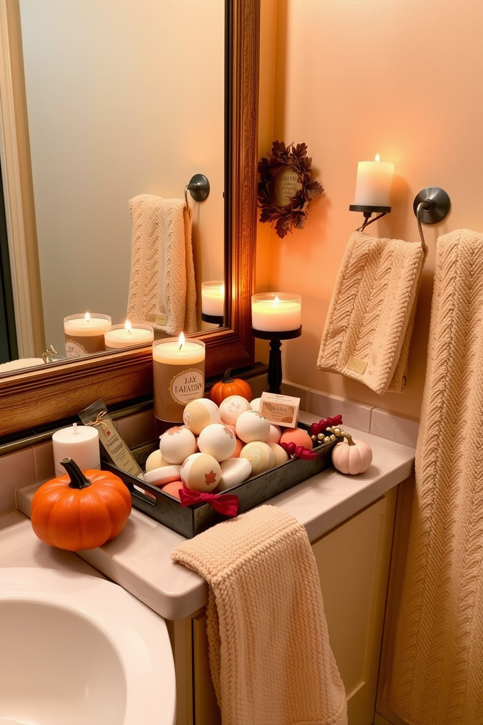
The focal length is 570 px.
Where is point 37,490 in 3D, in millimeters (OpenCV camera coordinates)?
(-348, 218, 978)

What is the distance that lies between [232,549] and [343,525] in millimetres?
342

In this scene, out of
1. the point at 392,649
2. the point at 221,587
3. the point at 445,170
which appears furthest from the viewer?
the point at 392,649

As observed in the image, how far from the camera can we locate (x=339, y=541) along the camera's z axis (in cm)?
108

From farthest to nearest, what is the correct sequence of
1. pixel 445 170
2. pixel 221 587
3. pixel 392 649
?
pixel 392 649, pixel 445 170, pixel 221 587

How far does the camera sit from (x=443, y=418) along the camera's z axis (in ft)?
3.55

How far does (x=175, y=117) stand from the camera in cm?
119

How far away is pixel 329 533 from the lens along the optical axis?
105 cm

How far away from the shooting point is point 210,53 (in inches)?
48.4

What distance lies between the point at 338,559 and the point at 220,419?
13.7 inches

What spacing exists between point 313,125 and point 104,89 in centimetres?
46

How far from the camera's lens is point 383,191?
3.67ft

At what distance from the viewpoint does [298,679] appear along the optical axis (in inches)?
35.9

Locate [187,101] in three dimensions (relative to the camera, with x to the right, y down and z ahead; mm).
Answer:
(-115, -551, 1213)

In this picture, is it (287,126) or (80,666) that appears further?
(287,126)

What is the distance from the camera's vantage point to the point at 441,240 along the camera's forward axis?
1.04 metres

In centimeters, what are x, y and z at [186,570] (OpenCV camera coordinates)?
(-8, 29, 81)

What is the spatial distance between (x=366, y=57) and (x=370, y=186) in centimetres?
28

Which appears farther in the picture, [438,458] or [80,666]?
[438,458]

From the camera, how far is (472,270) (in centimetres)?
101

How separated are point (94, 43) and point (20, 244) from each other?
0.39 metres

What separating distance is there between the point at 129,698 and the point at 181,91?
1092 mm
